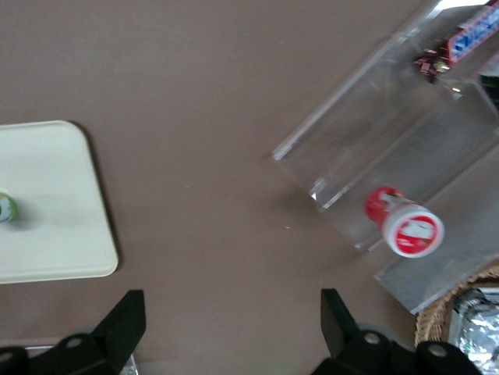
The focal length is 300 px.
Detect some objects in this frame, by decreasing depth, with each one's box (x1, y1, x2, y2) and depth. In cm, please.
1. white tray: [0, 121, 118, 284], 49.7 cm
2. woven basket: [415, 260, 499, 346], 48.1 cm
3. green can: [0, 192, 17, 223], 47.4 cm
4. clear plastic organizer: [274, 0, 499, 312], 43.7 cm
5. red and white bottle: [365, 187, 444, 258], 30.5 cm

